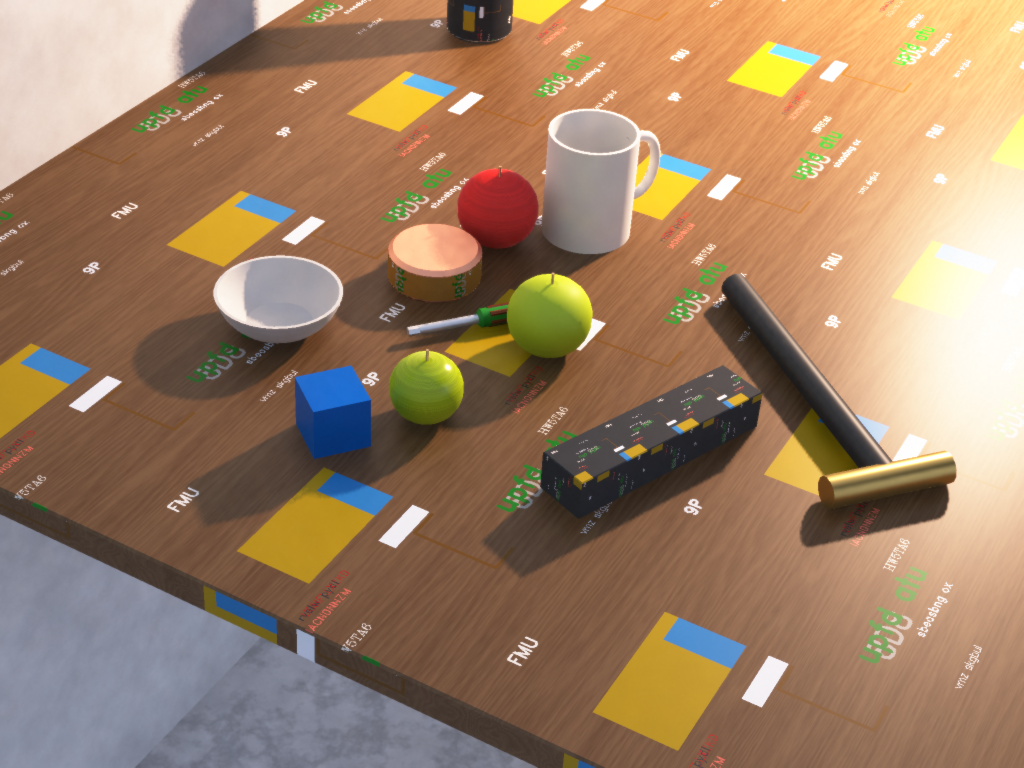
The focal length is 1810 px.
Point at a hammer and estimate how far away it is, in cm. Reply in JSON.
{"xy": [837, 416], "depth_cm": 148.5}
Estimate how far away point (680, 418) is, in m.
1.449
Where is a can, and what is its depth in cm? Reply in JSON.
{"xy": [434, 263], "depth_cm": 161.0}
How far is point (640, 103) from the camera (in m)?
1.938
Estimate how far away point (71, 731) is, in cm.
219.0
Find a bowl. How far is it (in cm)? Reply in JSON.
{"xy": [278, 297], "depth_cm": 160.5}
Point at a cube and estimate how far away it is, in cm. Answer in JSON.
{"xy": [333, 412], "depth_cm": 142.1}
